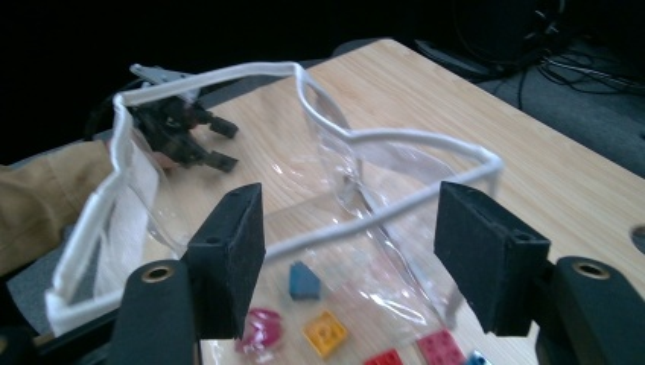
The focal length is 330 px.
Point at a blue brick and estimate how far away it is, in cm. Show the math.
Location: (305, 280)
Opposite edges: (305, 265), (305, 300)
Span in pixels = 300 - 265 = 35 px
Real span ~ 3.7 cm
Distance from the camera = focal length * real span / span in pixels = 330 * 3.7 / 35 = 34.9 cm
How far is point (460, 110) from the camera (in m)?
0.52
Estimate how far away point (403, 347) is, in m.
0.31
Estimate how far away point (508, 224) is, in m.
0.08
